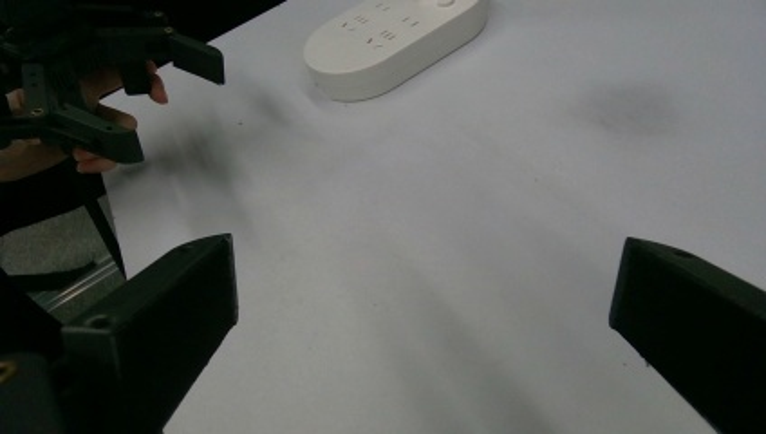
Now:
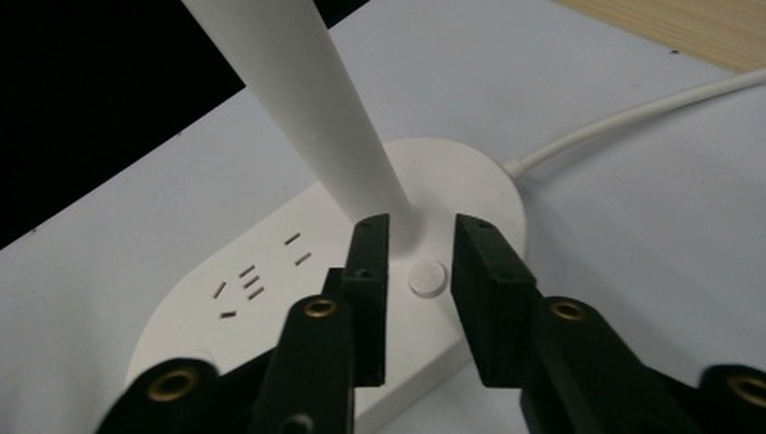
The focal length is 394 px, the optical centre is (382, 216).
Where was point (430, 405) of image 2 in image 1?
[447, 59]
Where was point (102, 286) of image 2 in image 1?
[248, 66]
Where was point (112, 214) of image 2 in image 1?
[241, 42]
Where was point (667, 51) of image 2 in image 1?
out of view
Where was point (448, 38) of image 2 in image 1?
out of view
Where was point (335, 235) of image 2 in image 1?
out of view
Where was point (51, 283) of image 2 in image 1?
hidden
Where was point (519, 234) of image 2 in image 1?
out of view
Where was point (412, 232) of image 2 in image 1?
out of view
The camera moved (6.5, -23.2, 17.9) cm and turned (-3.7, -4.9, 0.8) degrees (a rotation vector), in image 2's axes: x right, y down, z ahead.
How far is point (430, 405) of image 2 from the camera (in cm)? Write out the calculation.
In image 1: (447, 59)
Lens distortion: small
Without the rotation = (447, 59) rotated by (3.7, 4.9, -0.8) degrees = (482, 24)
Shift in y = 24 − 405 = -381 px
Pixels from centre = 24 − 216 = -192 px
Depth = (focal length × move down − pixels from centre × move ahead) ÷ shift = (394 × (-23.2) − (-192) × 17.9) ÷ (-381) = (-9140.8 − (-3436.8)) ÷ (-381) = -5704 ÷ (-381) = 15.0 cm
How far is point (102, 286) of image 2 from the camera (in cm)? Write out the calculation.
In image 1: (248, 66)
Lens distortion: small
Without the rotation = (248, 66) rotated by (3.7, 4.9, -0.8) degrees = (279, 42)
Shift in y = 42 − 286 = -244 px
Pixels from centre = 42 − 216 = -174 px
Depth = (focal length × move down − pixels from centre × move ahead) ÷ shift = (394 × (-23.2) − (-174) × 17.9) ÷ (-244) = (-9140.8 − (-3114.6)) ÷ (-244) = -6026.2 ÷ (-244) = 24.7 cm
